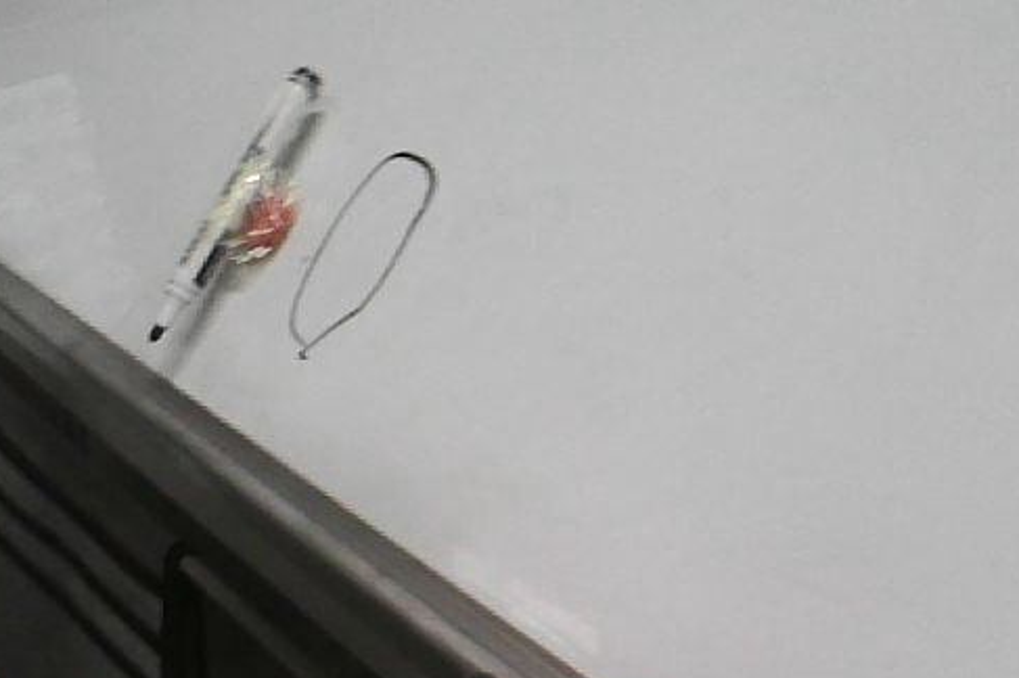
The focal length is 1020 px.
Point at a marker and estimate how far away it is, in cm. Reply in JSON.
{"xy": [212, 247], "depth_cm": 45.1}
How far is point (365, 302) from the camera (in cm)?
41.5
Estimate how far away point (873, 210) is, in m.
0.31
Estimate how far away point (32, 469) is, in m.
0.70
